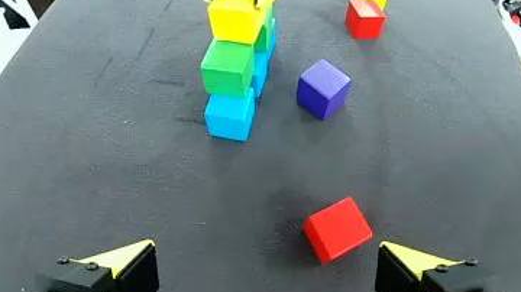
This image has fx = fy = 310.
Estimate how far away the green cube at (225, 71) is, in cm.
21.8
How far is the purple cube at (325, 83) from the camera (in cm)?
24.5
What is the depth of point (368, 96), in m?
0.260
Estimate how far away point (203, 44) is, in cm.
29.2
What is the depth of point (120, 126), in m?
0.243
